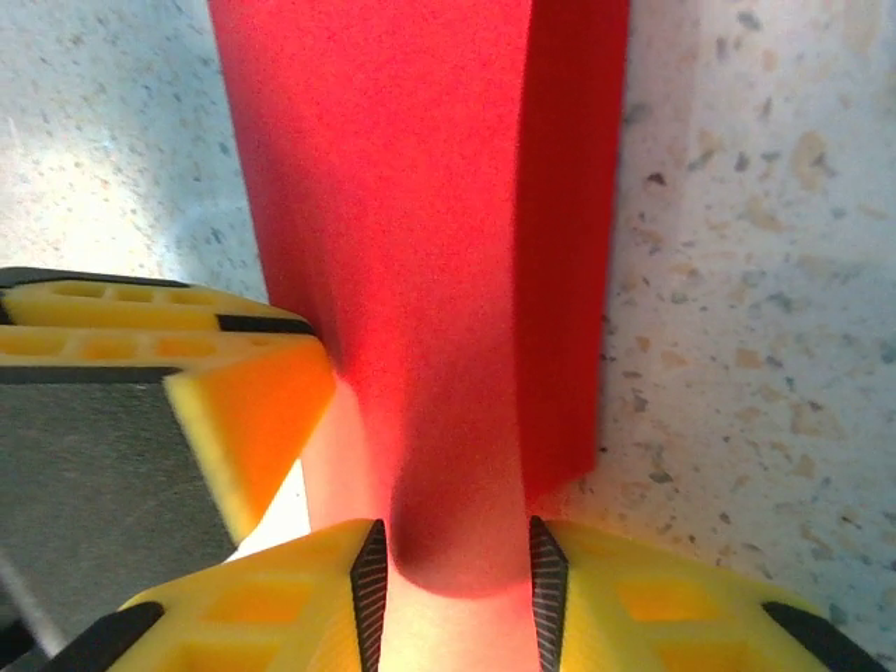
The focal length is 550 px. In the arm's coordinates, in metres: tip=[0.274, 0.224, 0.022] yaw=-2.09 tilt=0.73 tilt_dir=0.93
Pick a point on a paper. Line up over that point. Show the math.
Paper: pixel (406, 209)
Spot straight below the gripper: (492, 516)
Gap right in the image ≈ -0.019 m
Gap up in the image ≈ 0.054 m
Image right, in the arm's axes = (cos(yaw), sin(yaw)) = (cos(-2.09), sin(-2.09)) = (-0.496, -0.868)
Image up, in the arm's axes = (-sin(yaw), cos(yaw)) = (0.868, -0.496)
Move = gap right × image right + gap up × image up = -0.019 × (-0.496, -0.868) + 0.054 × (0.868, -0.496) = (0.056, -0.010) m
Target = tip + move = (0.274, 0.224) + (0.056, -0.010) = (0.330, 0.214) m
Distance to move = √(0.056² + (-0.010)²) = 0.057 m
Lined up before moving (within 0.02 m)? 0.057 ≥ 0.02, so no
